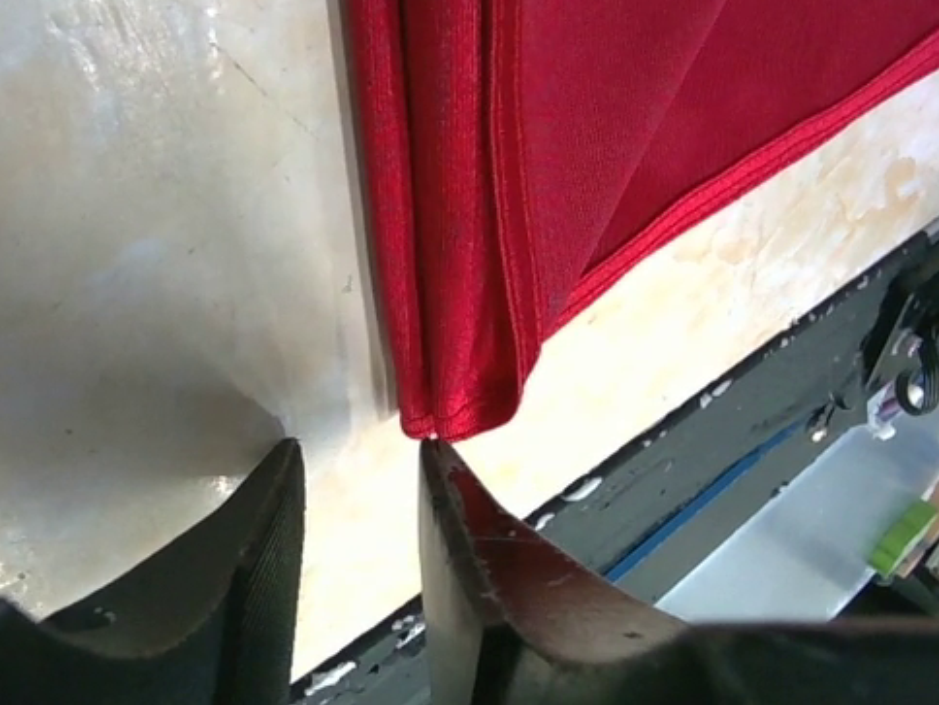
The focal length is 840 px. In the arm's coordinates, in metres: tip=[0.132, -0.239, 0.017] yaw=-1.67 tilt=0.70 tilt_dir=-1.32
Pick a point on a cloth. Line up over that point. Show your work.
Cloth: pixel (621, 41)
Going straight down, the gripper lands at: (326, 431)
Error right in the picture ≈ 0.056 m
Error up in the picture ≈ 0.062 m
Picture right, in the arm's axes = (cos(yaw), sin(yaw)) = (cos(-1.67), sin(-1.67)) = (-0.099, -0.995)
Picture up, in the arm's axes = (-sin(yaw), cos(yaw)) = (0.995, -0.099)
Move = error right × picture right + error up × picture up = 0.056 × (-0.099, -0.995) + 0.062 × (0.995, -0.099) = (0.056, -0.062) m
Target = tip + move = (0.132, -0.239) + (0.056, -0.062) = (0.188, -0.301) m
Length of the move = √(0.056² + (-0.062)²) = 0.084 m
Already lined up (within 0.02 m)? 0.084 ≥ 0.02, so no
